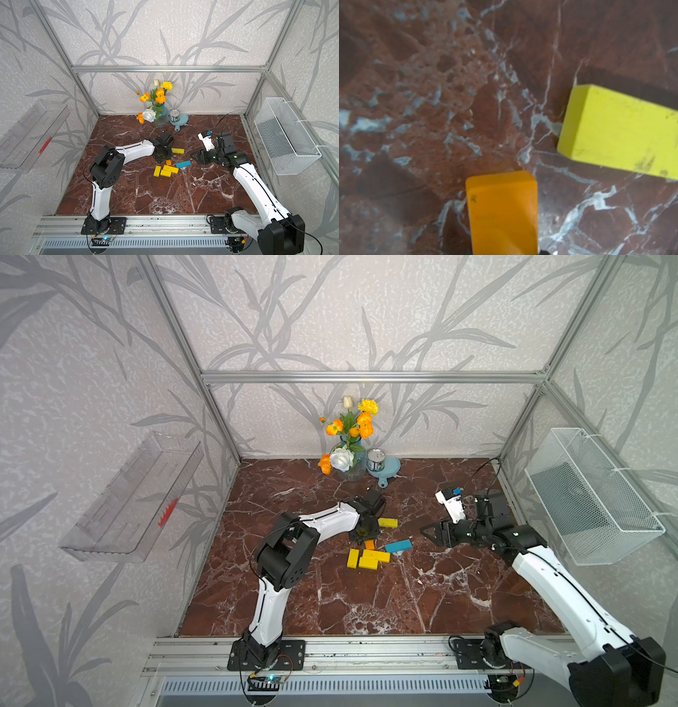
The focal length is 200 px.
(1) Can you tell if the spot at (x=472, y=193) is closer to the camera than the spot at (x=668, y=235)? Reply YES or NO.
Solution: YES
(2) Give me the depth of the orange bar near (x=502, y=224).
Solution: 3.1 inches
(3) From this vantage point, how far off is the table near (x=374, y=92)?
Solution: 3.0 inches
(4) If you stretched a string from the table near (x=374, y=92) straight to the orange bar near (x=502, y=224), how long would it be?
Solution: 2.7 inches
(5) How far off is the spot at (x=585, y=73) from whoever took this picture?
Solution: 3.7 inches
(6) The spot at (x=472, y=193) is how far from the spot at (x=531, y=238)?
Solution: 1.2 inches
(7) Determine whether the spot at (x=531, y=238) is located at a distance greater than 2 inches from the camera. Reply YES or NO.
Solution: YES
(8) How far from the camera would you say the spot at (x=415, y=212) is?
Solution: 3.4 inches
